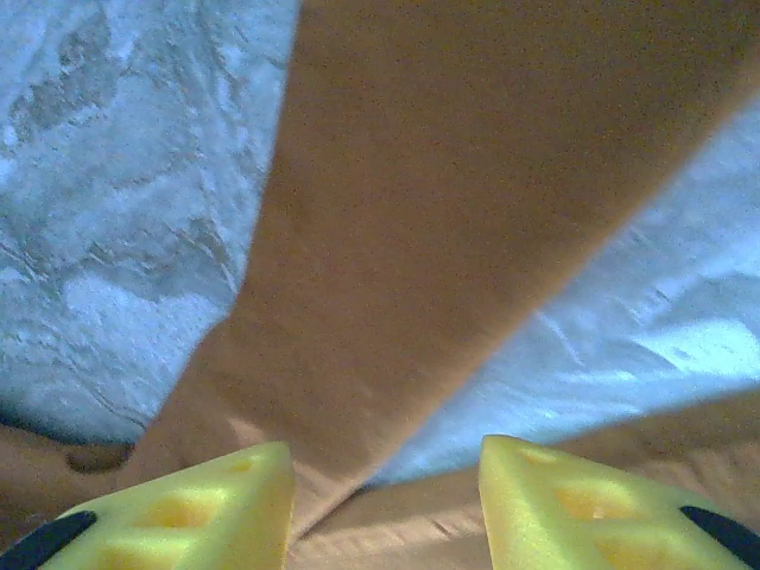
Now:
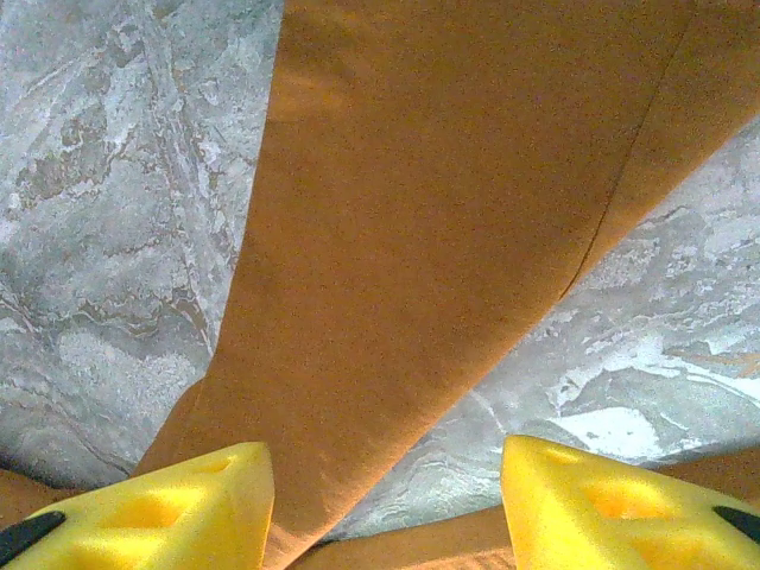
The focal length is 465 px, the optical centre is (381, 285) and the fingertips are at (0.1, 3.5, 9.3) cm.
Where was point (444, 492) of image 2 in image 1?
[502, 427]
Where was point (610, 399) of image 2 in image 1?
[708, 312]
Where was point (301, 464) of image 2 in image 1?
[339, 402]
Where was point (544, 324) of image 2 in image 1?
[629, 229]
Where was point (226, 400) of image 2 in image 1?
[253, 343]
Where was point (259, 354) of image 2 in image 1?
[289, 288]
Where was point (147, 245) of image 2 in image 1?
[161, 173]
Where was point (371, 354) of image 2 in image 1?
[415, 284]
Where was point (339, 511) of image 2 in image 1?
[382, 452]
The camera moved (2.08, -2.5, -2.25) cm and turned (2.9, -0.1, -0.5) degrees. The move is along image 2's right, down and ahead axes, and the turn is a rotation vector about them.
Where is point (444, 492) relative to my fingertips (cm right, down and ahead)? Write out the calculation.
Match in image 1: (502, 427)
Lens distortion: small
Corrected for the turn = (502, 427) rotated by (-2.9, 0.1, 0.5) degrees = (504, 454)
Shift in x = 504 − 444 = 60 px
Pixels from centre = 504 − 381 = 123 px
Depth = (focal length × move right − pixels from centre × move ahead) / shift = (465 × 2.08 − 123 × (-2.25)) / 60 = (967.2 − (-276.75)) / 60 = 1243.95 / 60 = 20.7 cm
Right of the camera = (x − centre x) × depth / focal length = (444 − 381) × 20.7 / 465 = 2.8 cm
Down from the camera = (y − centre y) × depth / focal length = (492 − 285) × 20.7 / 465 = 9.2 cm
Offset = (right, down, depth) − fingertips = (2.8, 9.2, 20.7) − (0.1, 3.5, 9.3) = (2.7, 5.7, 11.4) cm
Between the fingers? no
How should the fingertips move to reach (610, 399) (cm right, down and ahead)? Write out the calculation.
Match in image 1: (708, 312)
Lens distortion: small
Corrected for the turn = (708, 312) rotated by (-2.9, 0.1, 0.5) degrees = (710, 339)
Shift in x = 710 − 610 = 100 px
Pixels from centre = 710 − 381 = 329 px
Depth = (focal length × move right − pixels from centre × move ahead) / shift = (465 × 2.08 − 329 × (-2.25)) / 100 = (967.2 − (-740.25)) / 100 = 1707.45 / 100 = 17.1 cm
Right of the camera = (x − centre x) × depth / focal length = (610 − 381) × 17.1 / 465 = 8.4 cm
Down from the camera = (y − centre y) × depth / focal length = (399 − 285) × 17.1 / 465 = 4.2 cm
Offset = (right, down, depth) − fingertips = (8.4, 4.2, 17.1) − (0.1, 3.5, 9.3) = (8.3, 0.7, 7.8) cm
Between the fingers? no
